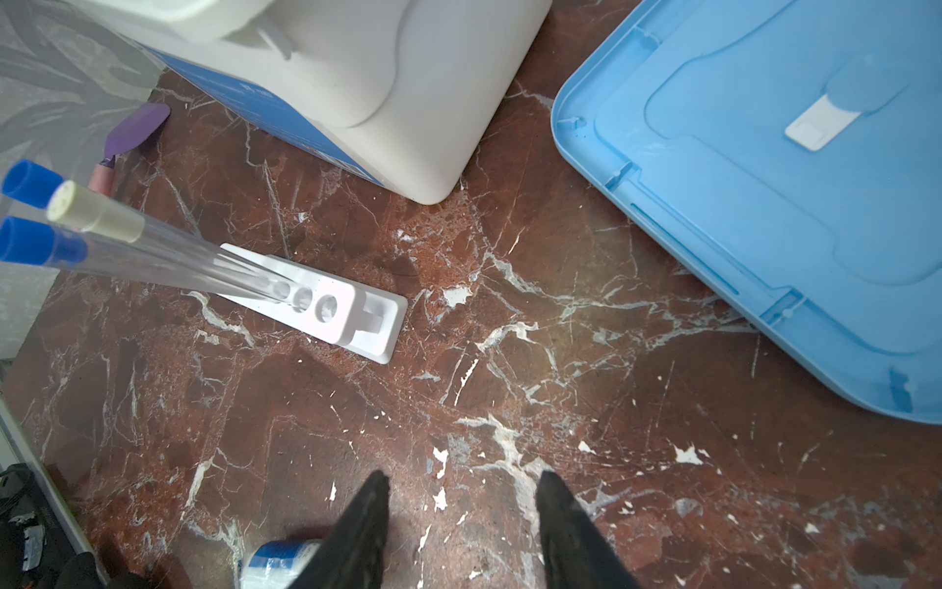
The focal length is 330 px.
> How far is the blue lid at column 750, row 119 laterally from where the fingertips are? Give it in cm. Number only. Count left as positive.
-17.0
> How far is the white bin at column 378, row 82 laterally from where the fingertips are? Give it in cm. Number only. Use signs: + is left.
3.3
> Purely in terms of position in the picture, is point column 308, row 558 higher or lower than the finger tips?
lower
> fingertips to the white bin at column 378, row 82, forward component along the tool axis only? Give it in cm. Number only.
10.9
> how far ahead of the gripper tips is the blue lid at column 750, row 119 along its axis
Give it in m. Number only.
0.149
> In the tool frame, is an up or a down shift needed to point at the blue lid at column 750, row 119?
up
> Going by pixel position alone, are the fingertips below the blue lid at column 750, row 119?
yes
